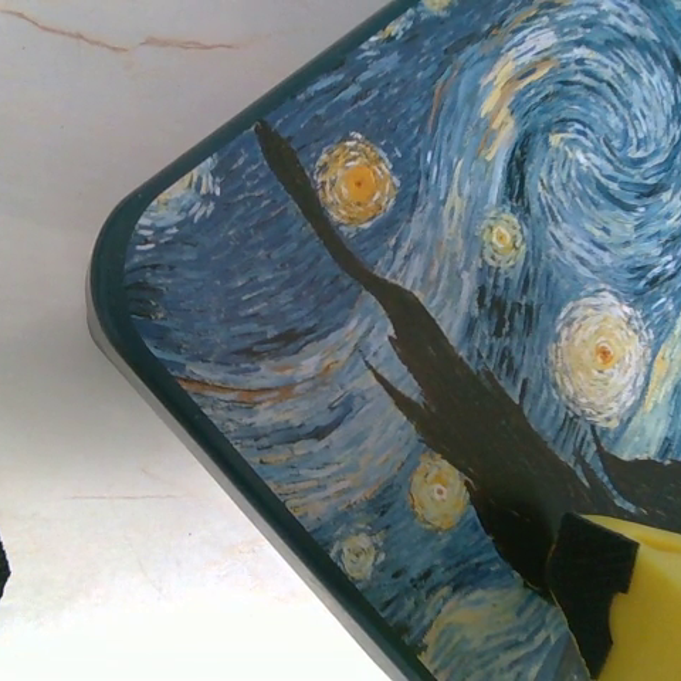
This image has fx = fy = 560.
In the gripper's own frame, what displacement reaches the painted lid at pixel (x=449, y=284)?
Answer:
In the tool frame, the offset from the fingertips to the painted lid at pixel (x=449, y=284) is 1.3 inches right, 1.4 inches up and 1.2 inches forward.
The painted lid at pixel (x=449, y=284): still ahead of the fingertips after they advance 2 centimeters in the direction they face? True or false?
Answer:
True
